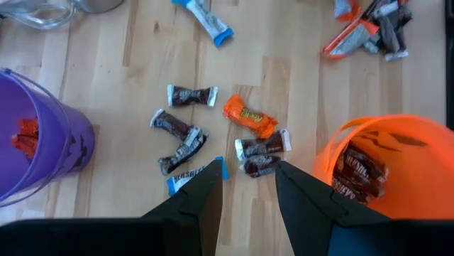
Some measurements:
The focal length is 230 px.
Lateral offset direction of the dark brown candy bar near 181,96 relative to the TCP: left or right?
Left.

Lateral offset direction of the purple cup relative to the TCP: left or right?
Left.

Compute the distance along the gripper's forward axis from the finger tips to the purple cup.
15.0 centimetres.

How far must you still advance to be level with the dark brown candy bar near 181,96?
23.4 centimetres.

